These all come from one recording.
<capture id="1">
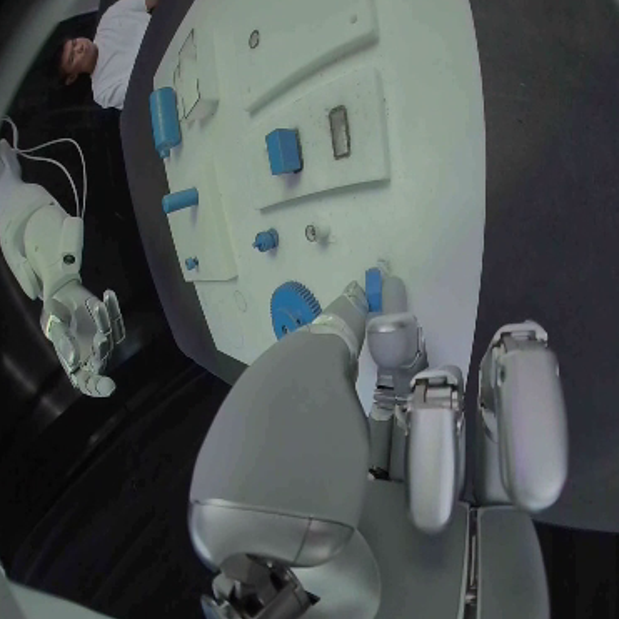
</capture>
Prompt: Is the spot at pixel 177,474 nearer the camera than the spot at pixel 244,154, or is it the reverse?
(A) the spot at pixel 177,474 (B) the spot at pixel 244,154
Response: B

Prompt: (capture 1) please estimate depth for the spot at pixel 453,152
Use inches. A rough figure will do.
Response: 4 inches.

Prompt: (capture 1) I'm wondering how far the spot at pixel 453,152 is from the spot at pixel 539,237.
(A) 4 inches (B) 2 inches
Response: B

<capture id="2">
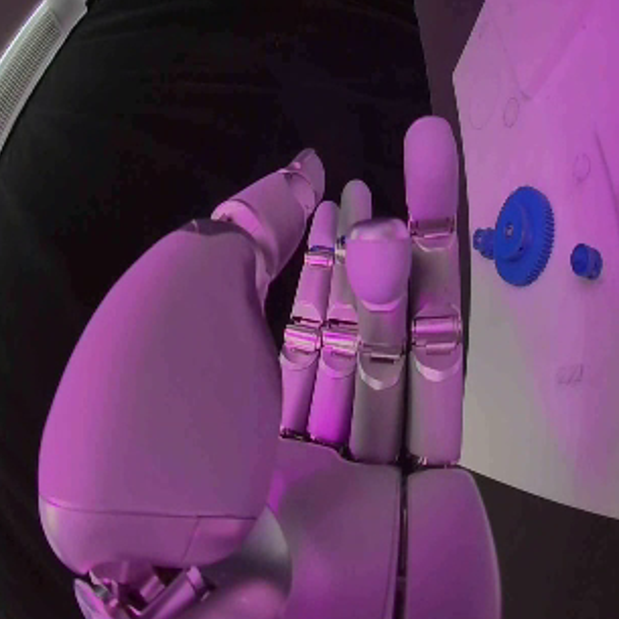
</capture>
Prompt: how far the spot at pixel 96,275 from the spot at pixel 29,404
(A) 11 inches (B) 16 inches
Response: B

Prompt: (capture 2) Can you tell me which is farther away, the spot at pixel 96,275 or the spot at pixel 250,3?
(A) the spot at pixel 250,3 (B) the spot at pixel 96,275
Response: A

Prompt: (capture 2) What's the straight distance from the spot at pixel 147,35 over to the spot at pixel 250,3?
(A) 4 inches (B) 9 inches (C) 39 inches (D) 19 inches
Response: D

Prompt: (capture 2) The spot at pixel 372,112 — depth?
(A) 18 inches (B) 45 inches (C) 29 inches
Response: C

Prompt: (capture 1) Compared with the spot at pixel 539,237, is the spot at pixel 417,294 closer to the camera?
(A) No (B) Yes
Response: A

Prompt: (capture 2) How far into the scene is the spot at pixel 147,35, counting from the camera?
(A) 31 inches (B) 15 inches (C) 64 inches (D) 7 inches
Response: A

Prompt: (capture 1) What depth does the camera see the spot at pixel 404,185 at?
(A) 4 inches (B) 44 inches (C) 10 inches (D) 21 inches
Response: A

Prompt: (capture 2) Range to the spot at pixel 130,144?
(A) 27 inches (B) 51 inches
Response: A

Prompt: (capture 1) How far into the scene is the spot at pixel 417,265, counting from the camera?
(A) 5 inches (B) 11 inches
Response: A

